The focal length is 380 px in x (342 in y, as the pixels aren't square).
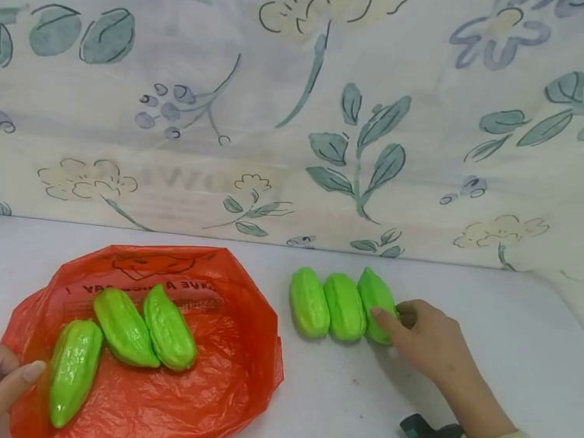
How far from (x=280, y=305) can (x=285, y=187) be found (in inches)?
7.39

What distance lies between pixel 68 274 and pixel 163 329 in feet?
0.419

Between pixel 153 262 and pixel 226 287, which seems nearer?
pixel 153 262

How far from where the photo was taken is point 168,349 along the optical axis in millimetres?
407

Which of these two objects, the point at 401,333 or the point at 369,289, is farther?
the point at 369,289

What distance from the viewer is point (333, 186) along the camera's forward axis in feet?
1.772

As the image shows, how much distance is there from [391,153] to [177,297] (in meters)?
0.353

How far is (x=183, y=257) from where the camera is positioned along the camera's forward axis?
1.476 ft

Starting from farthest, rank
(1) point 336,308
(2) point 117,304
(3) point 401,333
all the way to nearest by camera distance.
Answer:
(1) point 336,308, (3) point 401,333, (2) point 117,304

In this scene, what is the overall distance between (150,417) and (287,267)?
31.5cm

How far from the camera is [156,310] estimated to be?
436mm

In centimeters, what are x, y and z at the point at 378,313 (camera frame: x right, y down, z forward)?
(11.3, 13.8, 50.9)

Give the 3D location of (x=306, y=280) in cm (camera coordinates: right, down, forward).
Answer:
(2.0, 9.6, 53.8)

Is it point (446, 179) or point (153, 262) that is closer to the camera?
point (153, 262)

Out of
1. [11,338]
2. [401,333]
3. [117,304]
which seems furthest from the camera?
[401,333]

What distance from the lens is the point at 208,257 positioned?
0.471 m

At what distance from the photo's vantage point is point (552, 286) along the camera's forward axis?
0.704 metres

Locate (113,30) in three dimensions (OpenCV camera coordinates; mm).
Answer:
(-171, -200, 354)

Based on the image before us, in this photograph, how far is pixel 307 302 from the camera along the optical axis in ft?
1.661

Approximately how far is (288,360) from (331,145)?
30.7 cm

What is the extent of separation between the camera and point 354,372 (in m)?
0.492

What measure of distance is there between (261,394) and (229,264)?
16.7 cm

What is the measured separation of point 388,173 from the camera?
0.526 meters
